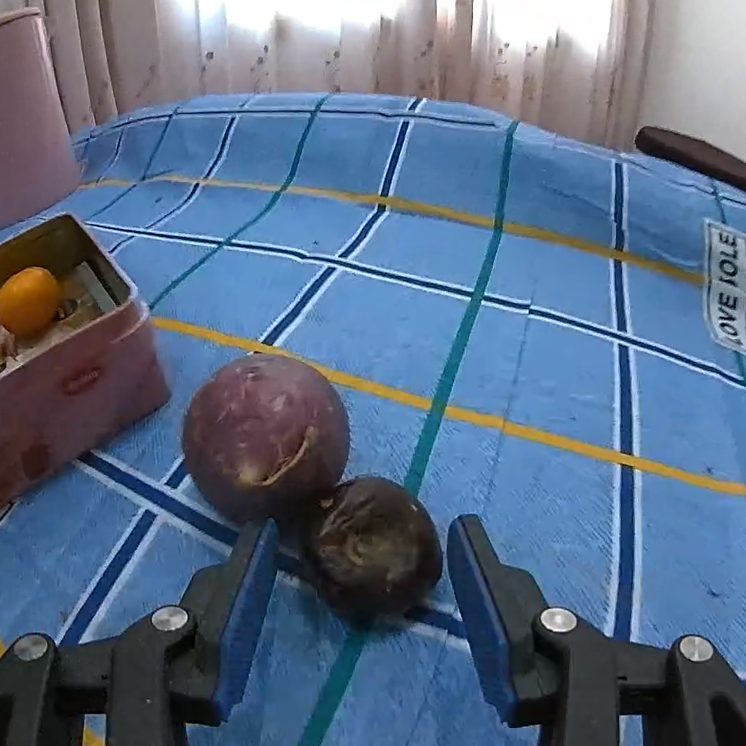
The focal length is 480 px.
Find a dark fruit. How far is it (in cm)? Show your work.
Location: (369, 543)
Endpoints: (333, 491), (409, 608)
Apparent span = sqrt((409 - 333)^2 + (608 - 491)^2) = 140 px
Real span ≈ 3.7 cm
Depth = focal length * real span / apparent span = 480 * 3.7 / 140 = 12.7 cm
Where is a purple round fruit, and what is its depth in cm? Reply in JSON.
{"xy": [264, 426], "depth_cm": 11.9}
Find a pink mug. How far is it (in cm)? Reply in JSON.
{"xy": [11, 161], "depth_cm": 32.0}
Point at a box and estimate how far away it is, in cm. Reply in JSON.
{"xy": [94, 376], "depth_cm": 15.4}
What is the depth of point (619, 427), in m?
0.17
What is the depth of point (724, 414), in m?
0.17
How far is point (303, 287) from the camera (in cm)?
23.6
